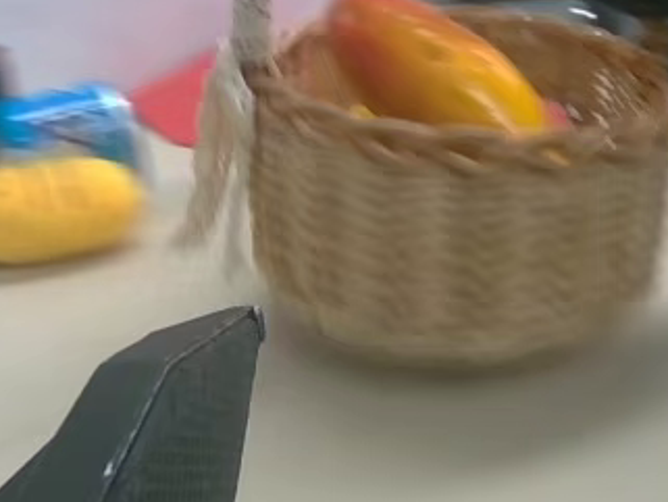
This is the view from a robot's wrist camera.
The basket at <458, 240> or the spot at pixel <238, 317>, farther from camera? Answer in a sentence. The basket at <458, 240> is the farther one.
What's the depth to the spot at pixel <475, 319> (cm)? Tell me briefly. 30.6 cm, roughly.
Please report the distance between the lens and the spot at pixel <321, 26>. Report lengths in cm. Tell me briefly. Roughly 38.5 cm.
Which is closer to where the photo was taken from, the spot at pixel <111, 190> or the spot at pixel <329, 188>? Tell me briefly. The spot at pixel <329, 188>, by the look of it.
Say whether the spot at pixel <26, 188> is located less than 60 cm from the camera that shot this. Yep.
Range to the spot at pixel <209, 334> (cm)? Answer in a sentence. That's 8.7 cm.
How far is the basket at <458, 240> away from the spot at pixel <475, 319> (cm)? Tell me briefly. Close to 3.3 cm.
